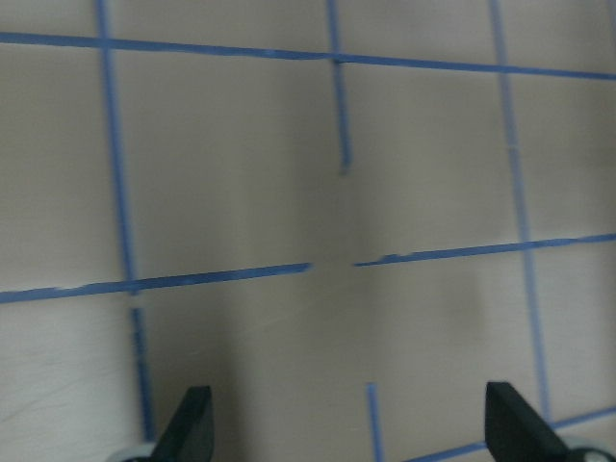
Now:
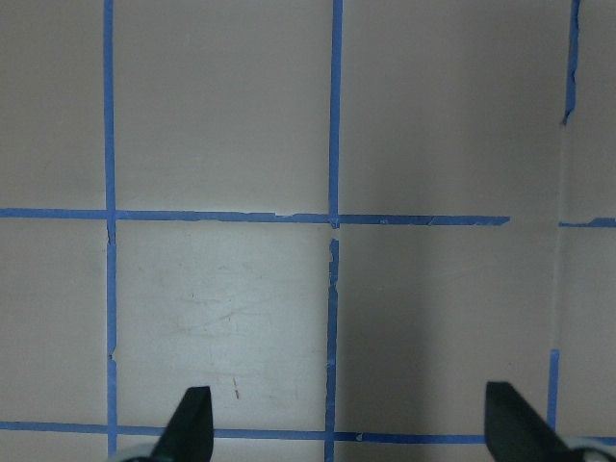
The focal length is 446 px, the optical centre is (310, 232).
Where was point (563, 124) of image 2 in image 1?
[342, 175]
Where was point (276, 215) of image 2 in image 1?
[61, 289]
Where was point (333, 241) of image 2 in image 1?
[133, 309]
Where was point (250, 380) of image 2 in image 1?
out of view
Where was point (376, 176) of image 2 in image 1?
[175, 236]
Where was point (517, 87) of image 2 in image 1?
[301, 143]
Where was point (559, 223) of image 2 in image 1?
[353, 264]
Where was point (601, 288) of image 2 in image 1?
[397, 317]
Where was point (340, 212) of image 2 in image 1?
[137, 277]
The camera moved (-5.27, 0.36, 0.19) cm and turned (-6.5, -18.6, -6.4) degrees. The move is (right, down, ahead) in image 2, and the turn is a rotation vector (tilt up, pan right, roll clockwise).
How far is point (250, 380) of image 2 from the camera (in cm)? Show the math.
In image 1: out of view, so can't triangulate
Depth: about 49.2 cm
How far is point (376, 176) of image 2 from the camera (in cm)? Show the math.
In image 1: (175, 236)
Lens distortion: small
Corrected for the turn = (175, 236) rotated by (6.5, 18.6, 6.4) degrees = (326, 179)
Shift in x = 326 - 376 = -50 px
Pixels from centre = 326 - 310 = 16 px
Depth = (focal length * move right - pixels from centre * move ahead) / shift = (446 * (-5.27) - 16 * 0.19) / (-50) = (-2350.42 - 3.04) / (-50) = -2353.46 / (-50) = 47.1 cm
